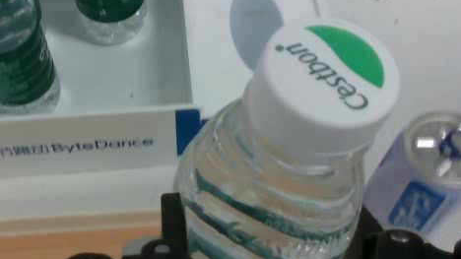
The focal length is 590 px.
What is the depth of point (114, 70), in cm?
51.7
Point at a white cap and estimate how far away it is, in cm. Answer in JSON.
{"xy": [320, 96], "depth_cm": 13.2}
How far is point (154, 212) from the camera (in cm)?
43.4
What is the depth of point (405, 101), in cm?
49.2
